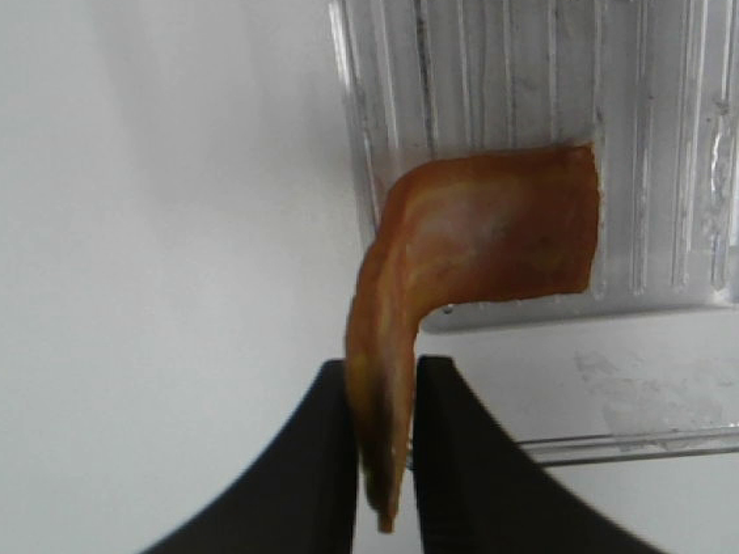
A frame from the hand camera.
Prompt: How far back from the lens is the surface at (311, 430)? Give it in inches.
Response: 3.6

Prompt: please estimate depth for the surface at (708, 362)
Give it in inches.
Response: 7.6

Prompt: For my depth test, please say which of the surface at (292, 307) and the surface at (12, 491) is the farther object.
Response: surface at (12, 491)

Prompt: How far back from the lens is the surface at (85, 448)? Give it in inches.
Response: 8.6

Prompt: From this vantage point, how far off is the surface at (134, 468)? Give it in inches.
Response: 8.7

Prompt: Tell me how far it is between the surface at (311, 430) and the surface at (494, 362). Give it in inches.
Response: 4.6

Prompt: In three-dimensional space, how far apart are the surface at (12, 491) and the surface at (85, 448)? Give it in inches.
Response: 1.3

